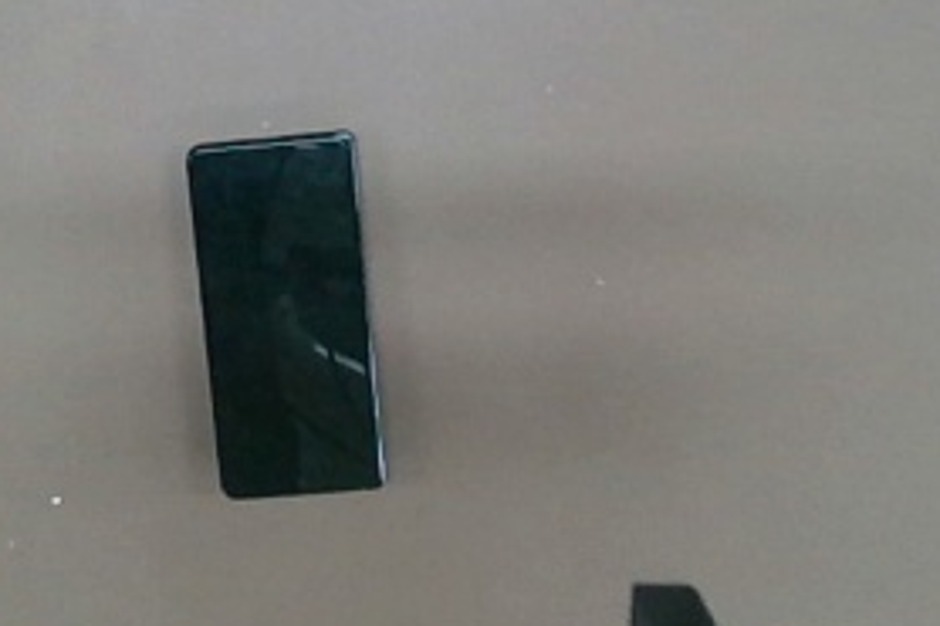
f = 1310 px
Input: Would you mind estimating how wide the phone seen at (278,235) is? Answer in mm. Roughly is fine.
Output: 70
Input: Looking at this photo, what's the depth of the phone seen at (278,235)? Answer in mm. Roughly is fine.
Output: 560
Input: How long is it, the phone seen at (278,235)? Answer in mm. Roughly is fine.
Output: 155
